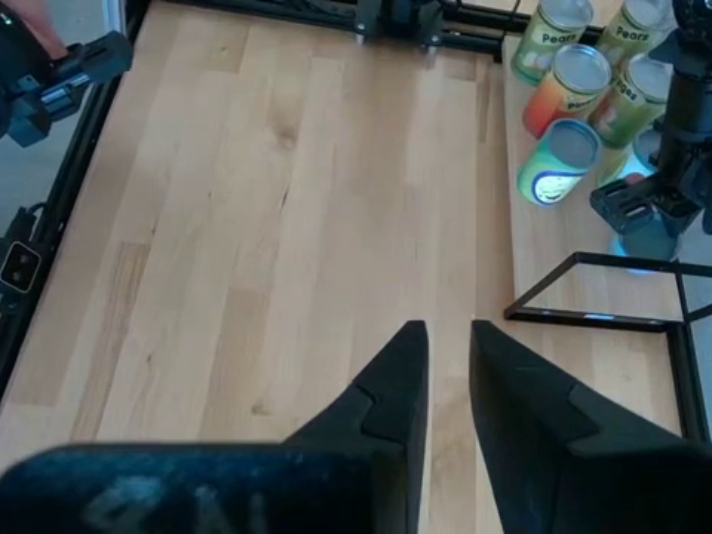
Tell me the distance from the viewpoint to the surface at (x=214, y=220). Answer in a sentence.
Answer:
The range from the camera to the surface at (x=214, y=220) is 58.1 centimetres.
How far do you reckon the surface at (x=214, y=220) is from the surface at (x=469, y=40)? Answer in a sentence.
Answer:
In the real scene, the surface at (x=214, y=220) and the surface at (x=469, y=40) are separated by 45.7 centimetres, point to point.
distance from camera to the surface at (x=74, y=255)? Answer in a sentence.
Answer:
From the lens, the surface at (x=74, y=255) is about 55.6 centimetres away.
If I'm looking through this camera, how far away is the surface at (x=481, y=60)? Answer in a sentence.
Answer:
From the viewpoint of this photo, the surface at (x=481, y=60) is 70.6 centimetres away.
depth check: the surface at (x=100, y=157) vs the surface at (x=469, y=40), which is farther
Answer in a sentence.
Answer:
Seen from the camera, of the surface at (x=100, y=157) and the surface at (x=469, y=40) the further one is the surface at (x=469, y=40).
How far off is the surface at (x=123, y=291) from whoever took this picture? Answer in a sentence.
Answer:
The surface at (x=123, y=291) sits 54.3 centimetres from the camera.
